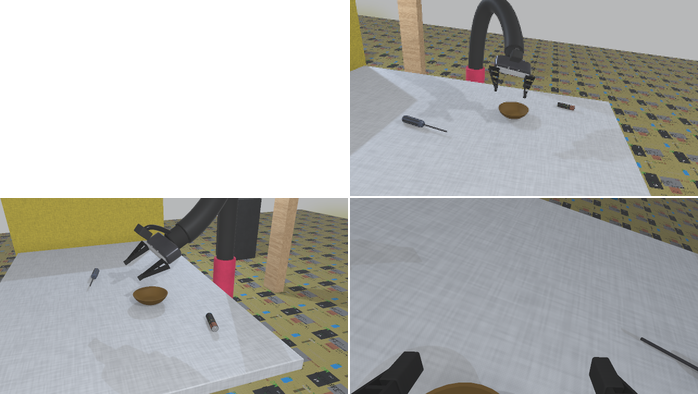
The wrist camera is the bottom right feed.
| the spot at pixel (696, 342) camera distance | 268mm |
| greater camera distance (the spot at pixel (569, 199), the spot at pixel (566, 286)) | The spot at pixel (569, 199) |
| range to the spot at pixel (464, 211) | 345mm |
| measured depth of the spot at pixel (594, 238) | 383mm |
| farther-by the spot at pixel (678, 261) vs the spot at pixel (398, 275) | 161mm |
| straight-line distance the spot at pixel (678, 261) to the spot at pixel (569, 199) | 1860mm |
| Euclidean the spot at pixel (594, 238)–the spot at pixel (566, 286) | 165mm |
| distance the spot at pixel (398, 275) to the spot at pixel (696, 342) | 415mm |
